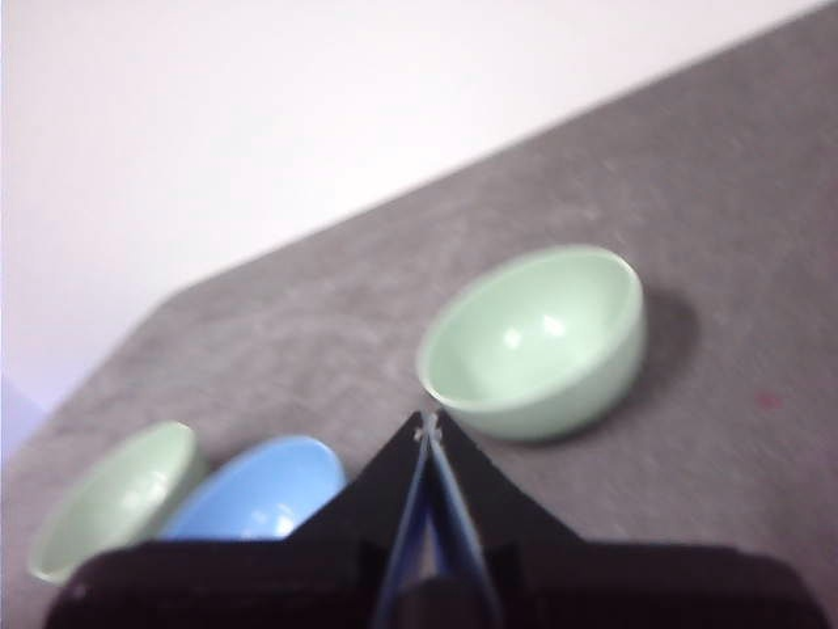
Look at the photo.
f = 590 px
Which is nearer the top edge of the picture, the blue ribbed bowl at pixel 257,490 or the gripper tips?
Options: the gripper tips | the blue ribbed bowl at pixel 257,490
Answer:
the gripper tips
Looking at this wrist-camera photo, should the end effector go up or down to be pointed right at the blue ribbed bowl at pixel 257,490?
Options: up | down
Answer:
down
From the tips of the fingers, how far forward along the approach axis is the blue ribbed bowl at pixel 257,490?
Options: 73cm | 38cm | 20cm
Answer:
20cm
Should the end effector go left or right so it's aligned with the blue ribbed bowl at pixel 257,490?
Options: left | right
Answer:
left
